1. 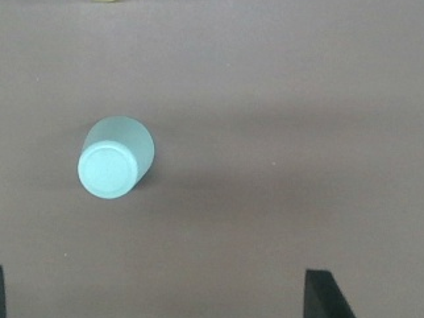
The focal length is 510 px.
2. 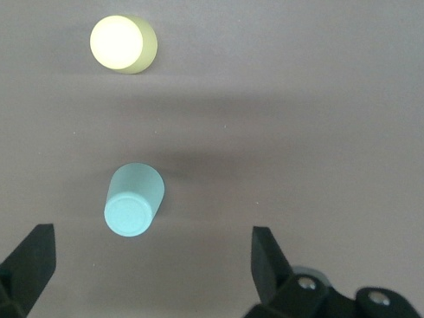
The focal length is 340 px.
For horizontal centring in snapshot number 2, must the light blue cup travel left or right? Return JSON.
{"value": "right"}

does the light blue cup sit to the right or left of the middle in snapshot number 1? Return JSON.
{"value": "left"}

